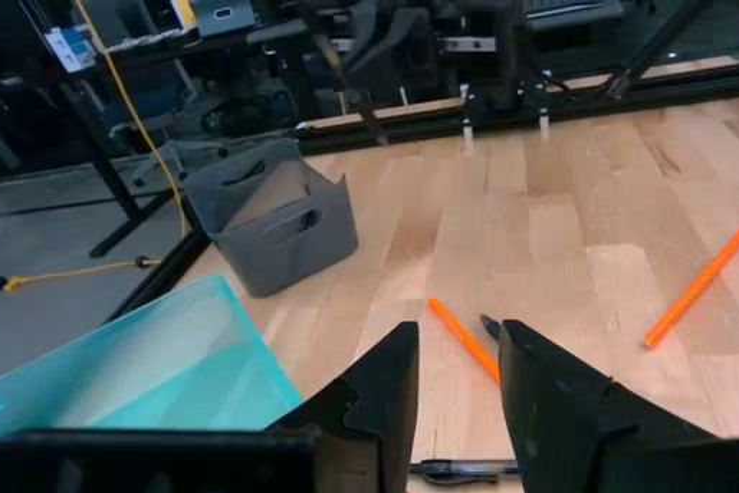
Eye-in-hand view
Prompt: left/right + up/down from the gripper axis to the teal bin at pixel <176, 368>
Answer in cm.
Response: Aligning the claw with the teal bin at pixel <176, 368> in the gripper's own frame takes 21.9 cm to the left and 16.4 cm down.

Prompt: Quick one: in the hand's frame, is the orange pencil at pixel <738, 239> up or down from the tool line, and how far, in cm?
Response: The gripper's vertical error to the orange pencil at pixel <738, 239>, expressed in its own frame, is 5.5 cm down.

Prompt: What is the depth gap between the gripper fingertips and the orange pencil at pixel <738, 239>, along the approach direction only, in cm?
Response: About 26.7 cm along the axis.

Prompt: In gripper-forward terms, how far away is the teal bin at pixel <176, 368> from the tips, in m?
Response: The teal bin at pixel <176, 368> is 0.245 m ahead.

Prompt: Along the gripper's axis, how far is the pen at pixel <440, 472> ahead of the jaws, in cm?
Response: Roughly 11.6 cm ahead of the tips.

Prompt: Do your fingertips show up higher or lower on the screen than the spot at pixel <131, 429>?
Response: In the picture, the fingertips appear higher than the spot at pixel <131, 429>.

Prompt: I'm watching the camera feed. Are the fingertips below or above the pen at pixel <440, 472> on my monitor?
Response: The fingertips appear above the pen at pixel <440, 472> in the image.

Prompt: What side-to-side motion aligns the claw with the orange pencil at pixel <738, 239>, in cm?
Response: Looks like 25.1 cm to the right.

